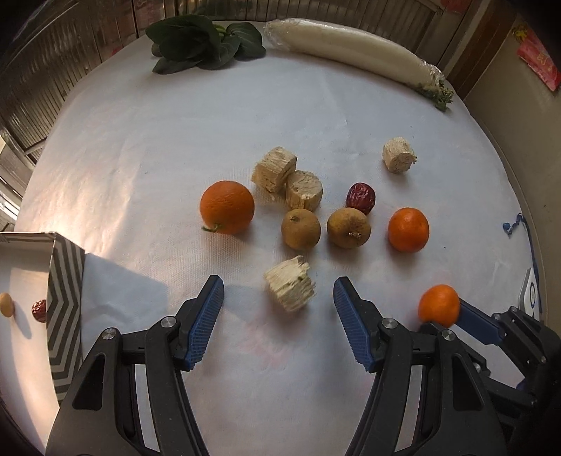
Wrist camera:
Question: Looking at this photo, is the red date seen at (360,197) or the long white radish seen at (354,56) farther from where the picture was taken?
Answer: Depth comparison of the red date seen at (360,197) and the long white radish seen at (354,56): the farther is the long white radish.

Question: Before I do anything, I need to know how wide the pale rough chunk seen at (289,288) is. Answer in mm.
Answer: Measured across, the pale rough chunk seen at (289,288) comes to 21 mm.

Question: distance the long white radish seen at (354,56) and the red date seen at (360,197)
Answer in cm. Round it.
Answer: The actual distance between the long white radish seen at (354,56) and the red date seen at (360,197) is close to 26 cm.

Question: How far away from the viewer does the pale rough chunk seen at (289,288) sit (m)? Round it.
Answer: The distance between the lens and the pale rough chunk seen at (289,288) is 0.10 m.

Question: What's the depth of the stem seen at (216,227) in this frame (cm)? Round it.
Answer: Looking through the camera, the stem seen at (216,227) is about 12 cm away.

